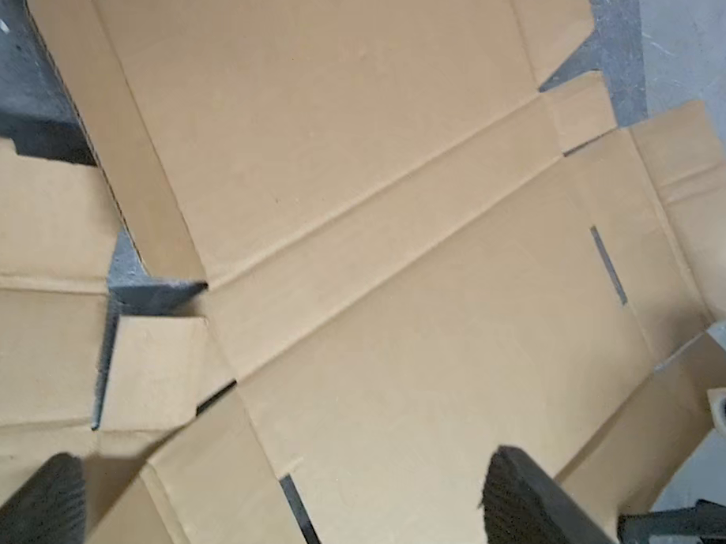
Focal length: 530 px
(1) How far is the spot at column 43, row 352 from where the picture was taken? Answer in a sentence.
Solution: The photo places the spot at column 43, row 352 at a depth of 0.210 m.
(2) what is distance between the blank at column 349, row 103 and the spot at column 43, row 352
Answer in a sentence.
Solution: The vector from the blank at column 349, row 103 to the spot at column 43, row 352 has a length of 0.189 m.
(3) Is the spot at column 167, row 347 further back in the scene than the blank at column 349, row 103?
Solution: nope
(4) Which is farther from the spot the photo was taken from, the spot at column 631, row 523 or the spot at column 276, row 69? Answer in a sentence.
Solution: Looking at the spot at column 631, row 523 and the spot at column 276, row 69, the one further back is the spot at column 631, row 523.
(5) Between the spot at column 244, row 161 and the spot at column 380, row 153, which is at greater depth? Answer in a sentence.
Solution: Of the spot at column 244, row 161 and the spot at column 380, row 153, the more distant from the viewpoint is the spot at column 380, row 153.
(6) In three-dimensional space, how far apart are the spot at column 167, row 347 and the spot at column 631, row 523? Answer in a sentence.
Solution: Measured in 3D, the distance from the spot at column 167, row 347 to the spot at column 631, row 523 is 0.302 m.
